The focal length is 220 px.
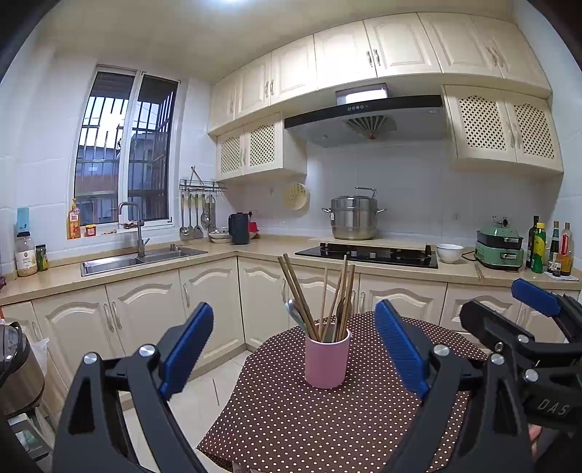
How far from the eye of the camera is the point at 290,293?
4.028 feet

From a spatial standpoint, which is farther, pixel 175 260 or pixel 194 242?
pixel 194 242

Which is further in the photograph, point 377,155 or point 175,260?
point 377,155

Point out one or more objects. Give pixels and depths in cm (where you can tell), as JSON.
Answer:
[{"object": "sink", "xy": [136, 260]}, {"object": "pink cup", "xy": [326, 362], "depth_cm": 35.0}, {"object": "green appliance", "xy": [500, 247]}, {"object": "beige counter", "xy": [226, 253], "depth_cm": 136.4}, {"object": "black hob", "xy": [367, 253], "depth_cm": 109.2}, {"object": "steel pot", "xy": [354, 217], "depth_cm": 118.9}]

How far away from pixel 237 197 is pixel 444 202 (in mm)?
1772

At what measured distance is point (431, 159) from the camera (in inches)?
46.42

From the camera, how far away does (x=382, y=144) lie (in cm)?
135.5

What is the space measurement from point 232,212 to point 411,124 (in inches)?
66.58

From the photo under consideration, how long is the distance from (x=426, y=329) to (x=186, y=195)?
5.929ft

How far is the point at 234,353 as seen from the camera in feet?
4.709

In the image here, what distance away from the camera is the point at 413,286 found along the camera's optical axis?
848 millimetres

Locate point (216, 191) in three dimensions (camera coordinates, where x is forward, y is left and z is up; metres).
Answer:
(1.911, 0.690, 0.473)

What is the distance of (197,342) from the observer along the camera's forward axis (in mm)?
96

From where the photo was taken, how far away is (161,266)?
3.280 ft

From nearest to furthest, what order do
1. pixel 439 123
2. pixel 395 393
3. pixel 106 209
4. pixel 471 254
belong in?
pixel 395 393 < pixel 439 123 < pixel 471 254 < pixel 106 209

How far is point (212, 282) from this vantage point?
4.198ft

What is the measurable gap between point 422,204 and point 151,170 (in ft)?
6.543

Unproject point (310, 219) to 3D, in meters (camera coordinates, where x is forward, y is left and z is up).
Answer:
(1.763, -0.138, 0.195)
